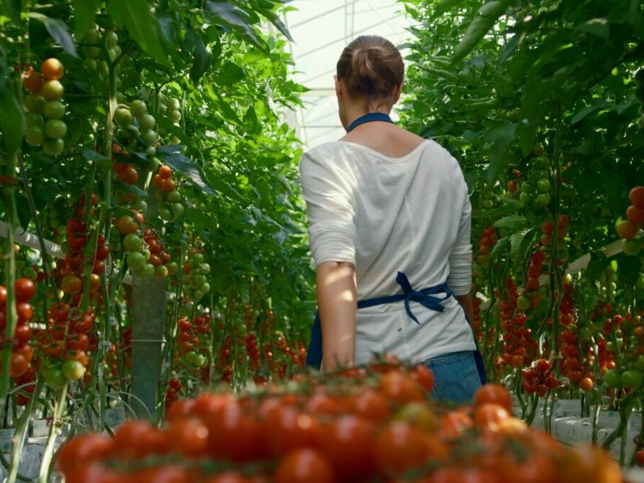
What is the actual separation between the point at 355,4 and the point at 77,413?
353 inches

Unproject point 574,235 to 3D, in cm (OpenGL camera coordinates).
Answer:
(88, 2, -279)

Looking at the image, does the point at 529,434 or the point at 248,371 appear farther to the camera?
the point at 248,371

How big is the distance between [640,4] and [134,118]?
1093 millimetres

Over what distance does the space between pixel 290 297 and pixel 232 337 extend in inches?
26.4

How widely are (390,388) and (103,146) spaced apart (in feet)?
3.96

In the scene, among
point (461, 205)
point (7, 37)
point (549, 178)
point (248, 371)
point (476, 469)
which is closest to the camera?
point (476, 469)

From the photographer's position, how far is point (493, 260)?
3.69 meters

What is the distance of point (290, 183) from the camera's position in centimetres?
463

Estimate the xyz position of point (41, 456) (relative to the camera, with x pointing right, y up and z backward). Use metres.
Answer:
(-0.87, -0.67, -2.46)

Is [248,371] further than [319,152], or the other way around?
[248,371]

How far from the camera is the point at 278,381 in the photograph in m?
0.93

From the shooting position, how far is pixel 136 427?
0.71 meters

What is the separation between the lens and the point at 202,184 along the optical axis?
183 cm

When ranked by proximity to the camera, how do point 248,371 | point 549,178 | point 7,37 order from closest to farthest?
1. point 7,37
2. point 549,178
3. point 248,371

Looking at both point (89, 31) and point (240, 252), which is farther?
point (240, 252)

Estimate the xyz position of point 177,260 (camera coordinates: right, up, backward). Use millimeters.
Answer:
(-555, -74, -3066)

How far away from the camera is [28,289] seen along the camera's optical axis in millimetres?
1326

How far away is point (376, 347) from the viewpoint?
1.50 metres

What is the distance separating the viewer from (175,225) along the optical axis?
281 centimetres

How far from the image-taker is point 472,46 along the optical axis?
145 cm

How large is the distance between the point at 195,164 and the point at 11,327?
71 centimetres

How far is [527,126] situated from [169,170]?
3.48ft
